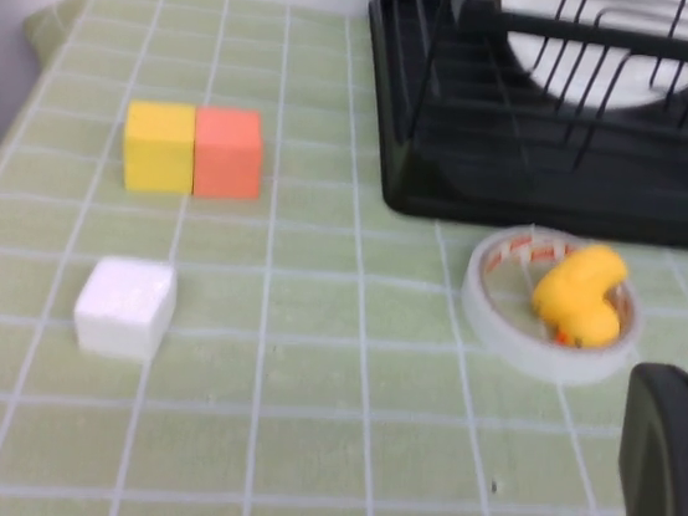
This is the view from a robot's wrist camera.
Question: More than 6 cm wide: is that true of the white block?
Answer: no

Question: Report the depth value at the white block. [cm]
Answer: 33.8 cm

